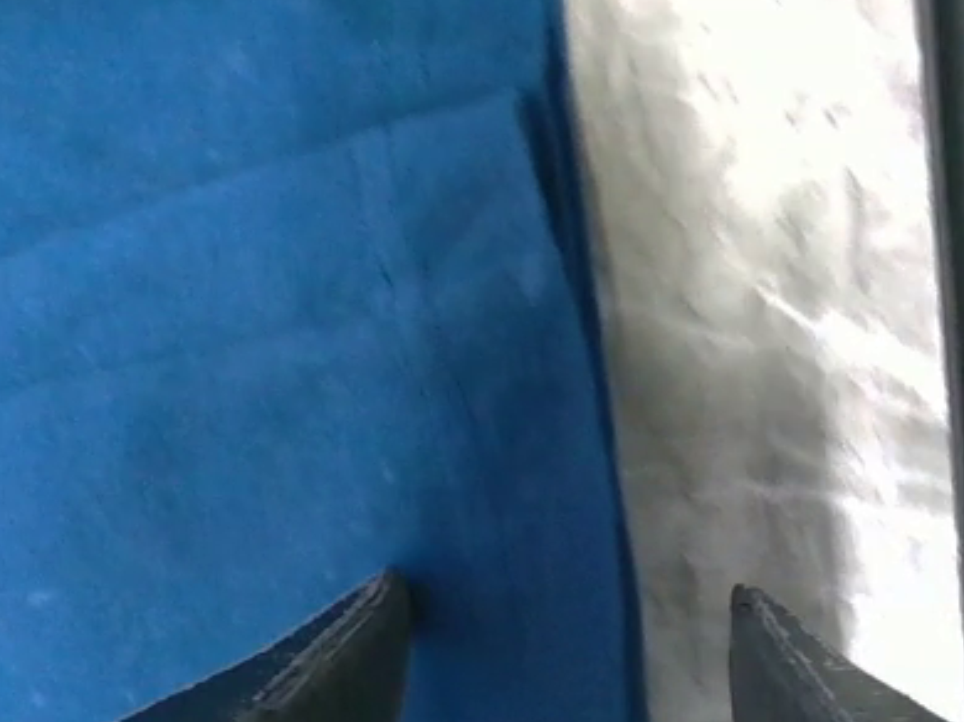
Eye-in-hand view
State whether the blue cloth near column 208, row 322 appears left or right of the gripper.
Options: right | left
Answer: left
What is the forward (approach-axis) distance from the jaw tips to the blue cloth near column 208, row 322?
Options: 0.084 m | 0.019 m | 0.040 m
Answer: 0.040 m
